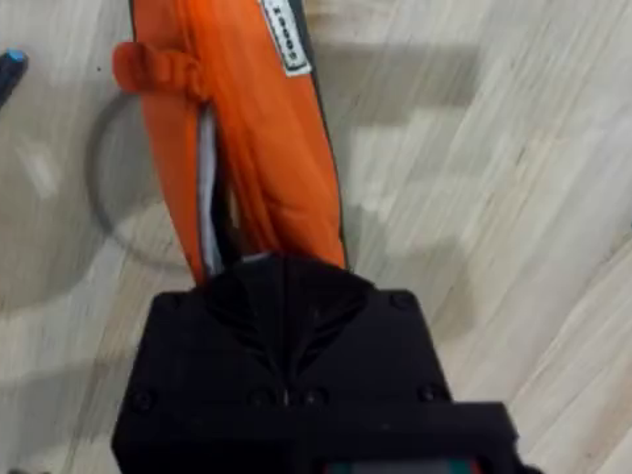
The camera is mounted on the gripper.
the short slit open at (207,186) depth (centimetres):
18.2
the surface at (129,186) depth (centimetres):
26.7
the surface at (219,206) depth (centimetres):
18.7
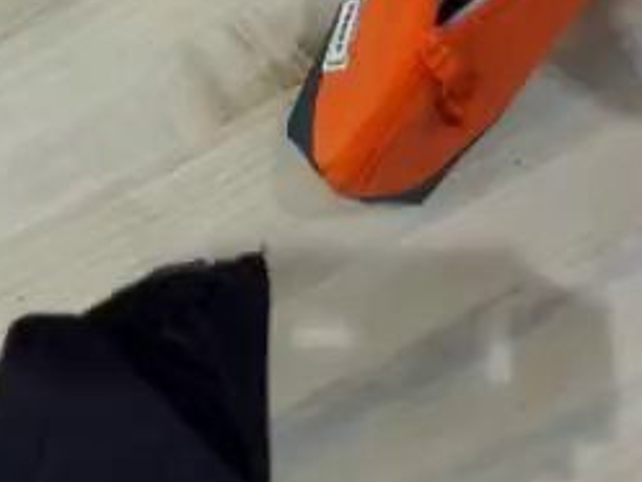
the bag at (446,29) depth (centimetres):
38.3
the surface at (172,234) depth (centimetres):
46.2
the surface at (552,273) depth (centimetres):
46.4
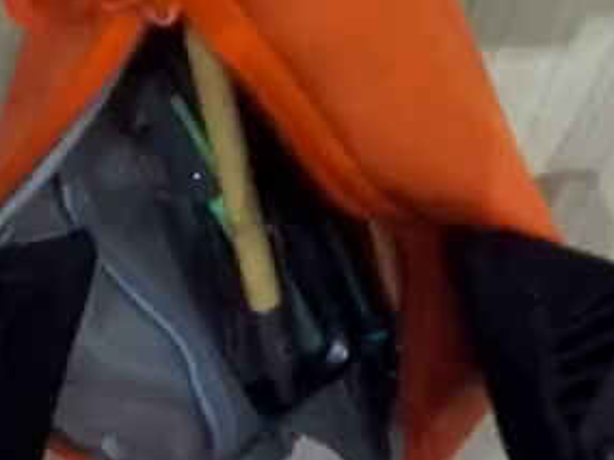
the pale wooden stick at (232,178) depth (centimetres):
21.8
the pouch at (279,7) depth (centimetres):
17.0
the surface at (366,14) depth (centimetres):
17.6
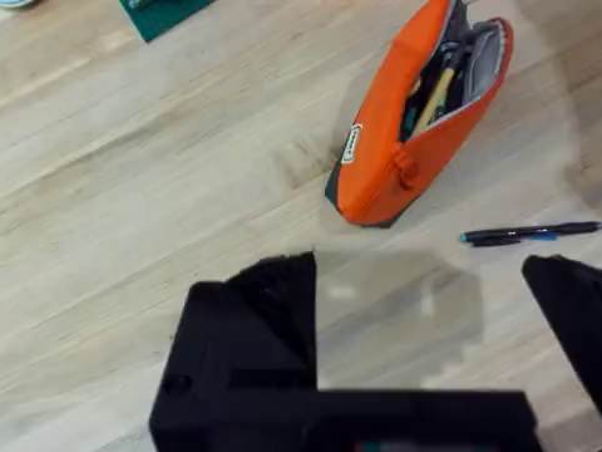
the bag at (401,126) depth (centimetres):
41.0
the surface at (40,170) depth (centimetres):
49.3
the pen at (534,232) depth (centimetres):
44.2
